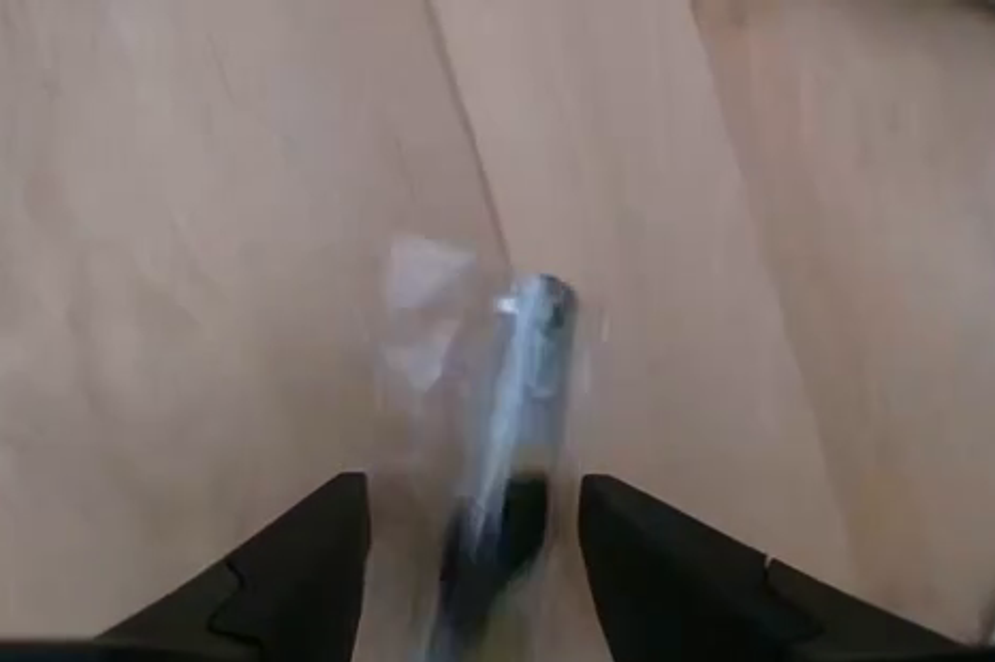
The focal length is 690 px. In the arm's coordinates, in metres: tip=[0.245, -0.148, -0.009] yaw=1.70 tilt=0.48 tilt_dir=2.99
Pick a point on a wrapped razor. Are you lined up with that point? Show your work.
Wrapped razor: pixel (504, 462)
Spot straight below the gripper: (477, 511)
Offset right in the picture ≈ 0.004 m
Offset up in the picture ≈ 0.009 m
Picture right, in the arm's axes = (cos(yaw), sin(yaw)) = (cos(1.70), sin(1.70)) = (-0.129, 0.992)
Picture up, in the arm's axes = (-sin(yaw), cos(yaw)) = (-0.992, -0.129)
Move = offset right × picture right + offset up × picture up = 0.004 × (-0.129, 0.992) + 0.009 × (-0.992, -0.129) = (-0.009, 0.003) m
Target = tip + move = (0.245, -0.148) + (-0.009, 0.003) = (0.236, -0.145) m
Length of the move = √((-0.009)² + 0.003²) = 0.009 m
Lined up (within 0.02 m)? 0.009 < 0.02, so yes
